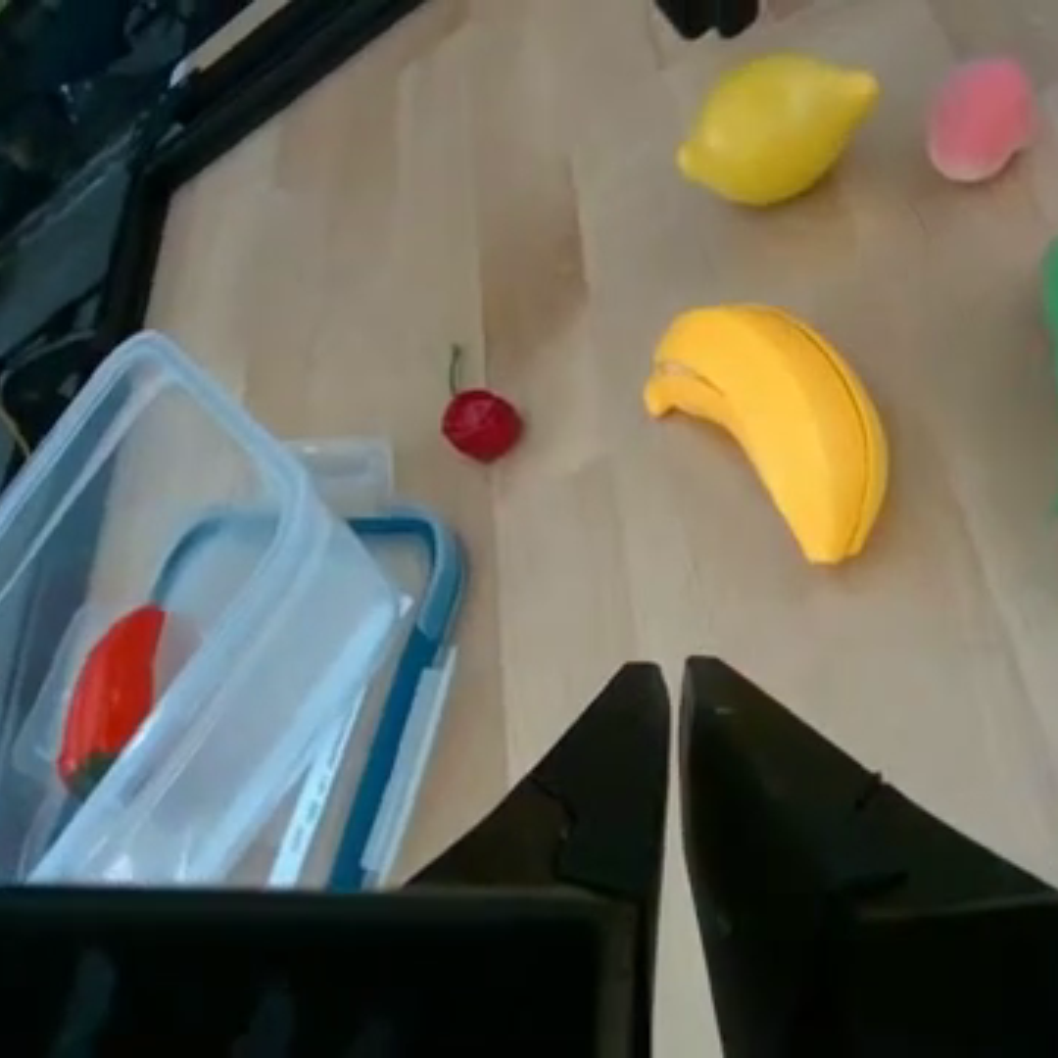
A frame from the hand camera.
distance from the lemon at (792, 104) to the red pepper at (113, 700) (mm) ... 306
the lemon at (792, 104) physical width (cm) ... 4
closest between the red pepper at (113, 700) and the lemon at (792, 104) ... lemon
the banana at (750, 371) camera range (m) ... 0.25
